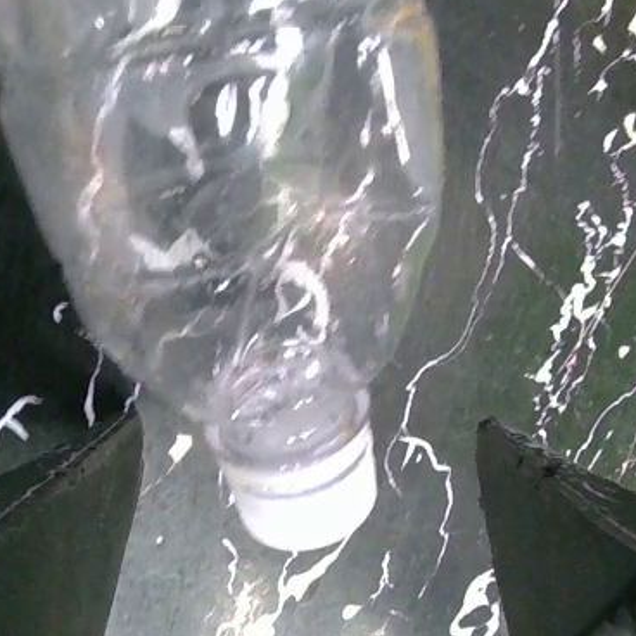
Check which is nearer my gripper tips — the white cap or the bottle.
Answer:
white cap
